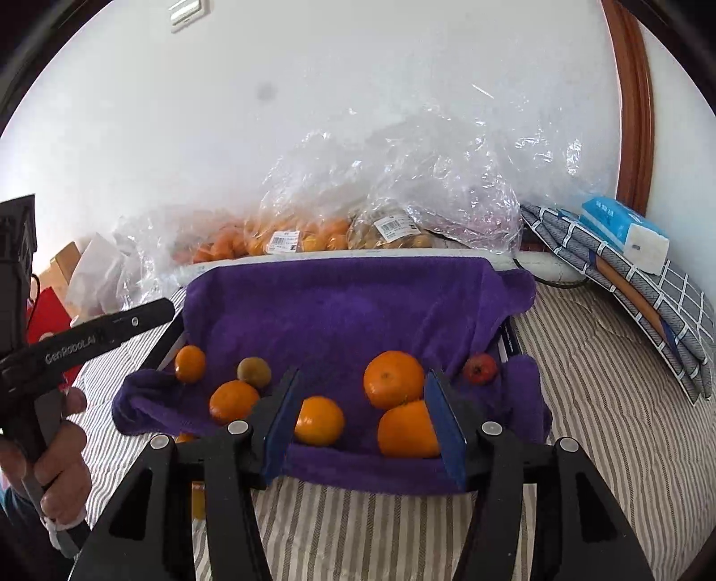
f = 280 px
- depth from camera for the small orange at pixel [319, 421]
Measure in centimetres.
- 15.7 centimetres
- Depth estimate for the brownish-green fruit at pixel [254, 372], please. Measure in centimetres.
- 20.1 centimetres
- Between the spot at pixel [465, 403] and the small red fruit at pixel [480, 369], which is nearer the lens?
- The spot at pixel [465, 403]
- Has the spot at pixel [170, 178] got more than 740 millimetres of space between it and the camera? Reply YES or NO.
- NO
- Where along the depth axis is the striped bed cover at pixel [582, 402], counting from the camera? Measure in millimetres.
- 158 millimetres
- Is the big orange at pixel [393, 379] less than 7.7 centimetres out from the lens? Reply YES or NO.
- NO
